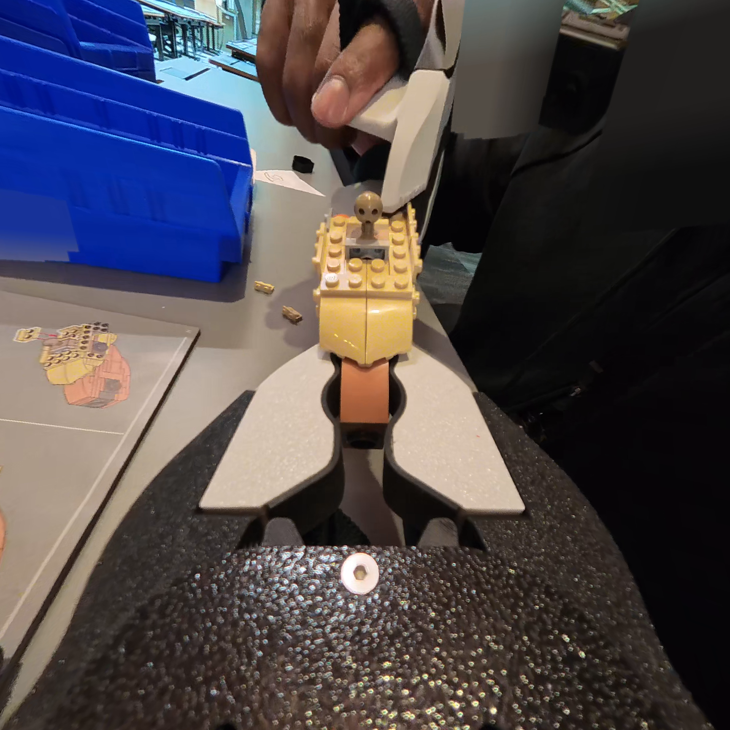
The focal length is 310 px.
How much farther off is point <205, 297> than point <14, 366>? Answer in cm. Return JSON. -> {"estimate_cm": 9.2}
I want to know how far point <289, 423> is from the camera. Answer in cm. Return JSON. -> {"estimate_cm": 8.2}
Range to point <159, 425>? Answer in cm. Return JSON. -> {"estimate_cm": 17.5}
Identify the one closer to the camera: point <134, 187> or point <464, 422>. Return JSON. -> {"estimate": "point <464, 422>"}
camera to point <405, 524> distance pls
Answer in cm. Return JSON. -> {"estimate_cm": 17.4}
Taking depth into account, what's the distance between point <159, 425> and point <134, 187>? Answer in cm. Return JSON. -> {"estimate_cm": 16.3}
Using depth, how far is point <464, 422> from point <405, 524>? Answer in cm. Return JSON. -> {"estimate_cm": 11.8}
